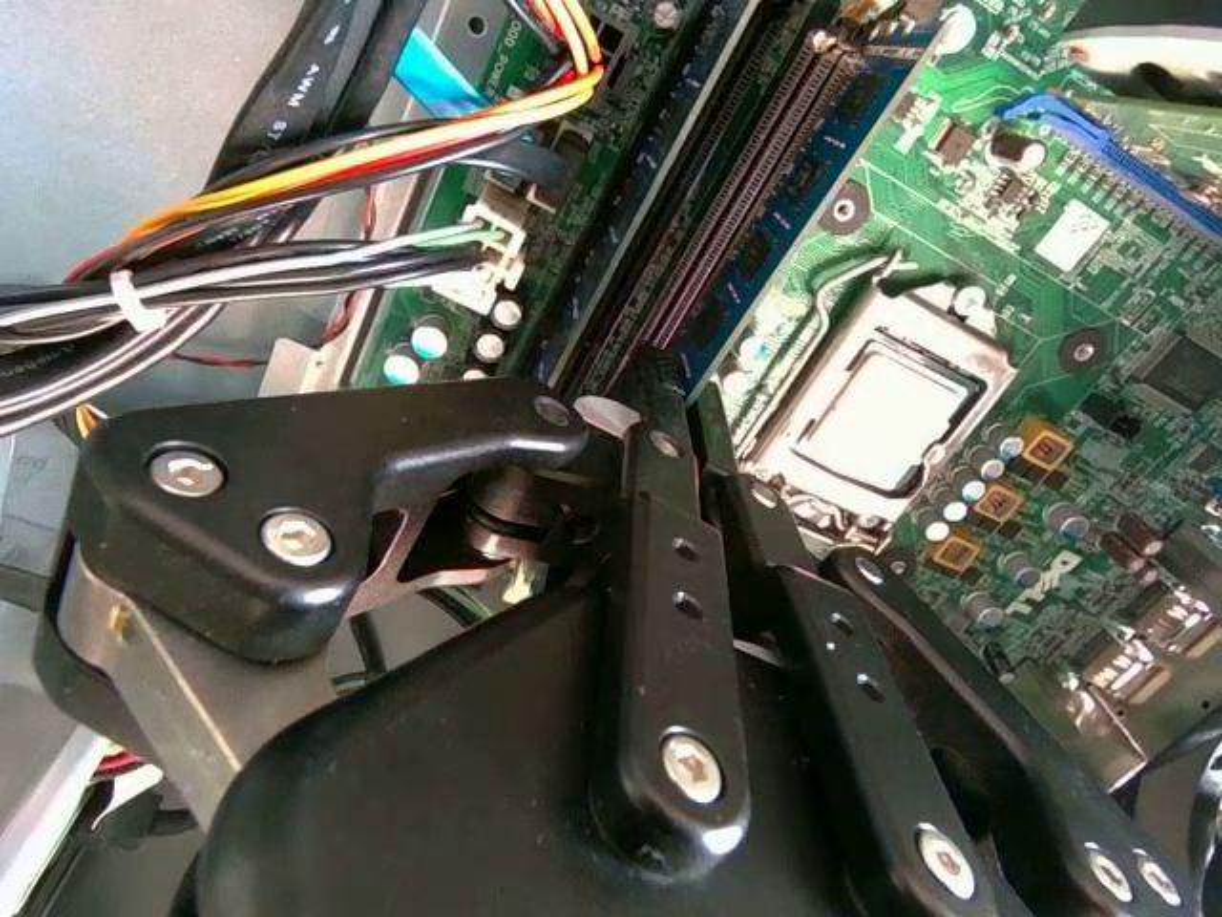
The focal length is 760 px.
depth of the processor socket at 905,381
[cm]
18 centimeters

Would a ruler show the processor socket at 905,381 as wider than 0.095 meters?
no

